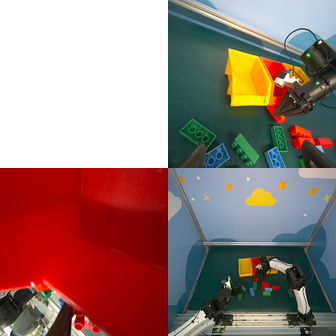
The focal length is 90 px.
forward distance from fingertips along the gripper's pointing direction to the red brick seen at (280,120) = 14.9 cm
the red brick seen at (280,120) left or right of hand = right
